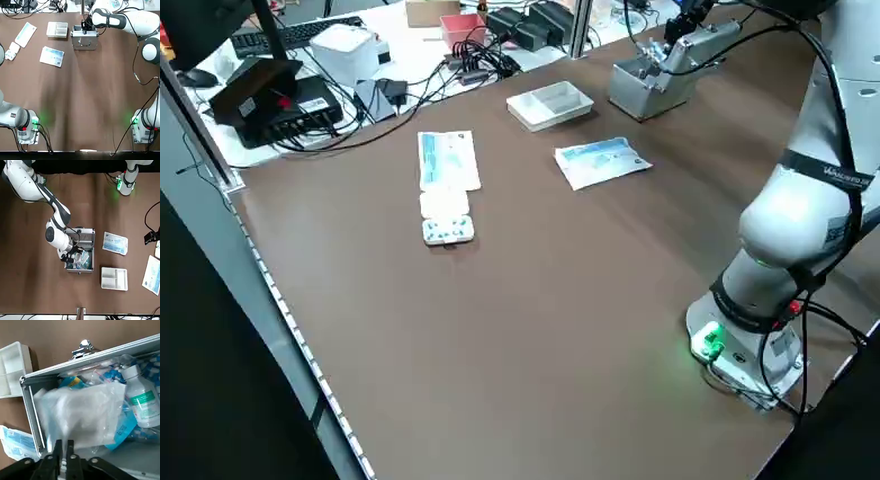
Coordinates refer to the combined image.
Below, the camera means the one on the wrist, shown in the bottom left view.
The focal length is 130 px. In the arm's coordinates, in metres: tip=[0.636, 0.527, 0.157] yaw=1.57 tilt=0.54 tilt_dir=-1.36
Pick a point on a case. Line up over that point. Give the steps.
Case: at (98, 356)
Spot straight below the gripper: (104, 410)
Gap right in the picture ≈ 0.026 m, after correcting for the viewing angle (in raw pixels, the point is left of the landing spot)
Gap up in the picture ≈ 0.104 m
Picture right, in the arm's axes = (cos(yaw), sin(yaw)) = (cos(1.57), sin(1.57)) = (0.001, 1.000)
Picture up, in the arm's axes = (-sin(yaw), cos(yaw)) = (-1.000, 0.001)
Move = gap right · picture right + gap up · picture up = 0.026 · (0.001, 1.000) + 0.104 · (-1.000, 0.001) = (-0.104, 0.026) m
Goal = tip + move = (0.636, 0.527) + (-0.104, 0.026) = (0.532, 0.553) m
Distance to move = √((-0.104)² + 0.026²) = 0.107 m
Lined up before the move (within 0.02 m)? 0.107 ≥ 0.02, so no
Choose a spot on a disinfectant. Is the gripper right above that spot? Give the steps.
Disinfectant: at (144, 400)
Spot straight below the gripper: (104, 410)
Gap right in the picture ≈ 0.077 m
Gap up in the picture ≈ 0.044 m
Picture right, in the arm's axes = (cos(yaw), sin(yaw)) = (cos(1.57), sin(1.57)) = (0.001, 1.000)
Picture up, in the arm's axes = (-sin(yaw), cos(yaw)) = (-1.000, 0.001)
Move = gap right · picture right + gap up · picture up = 0.077 · (0.001, 1.000) + 0.044 · (-1.000, 0.001) = (-0.044, 0.077) m
Goal = tip + move = (0.636, 0.527) + (-0.044, 0.077) = (0.592, 0.604) m
Distance to move = √((-0.044)² + 0.077²) = 0.089 m
Lined up (within 0.02 m)? 0.089 ≥ 0.02, so no
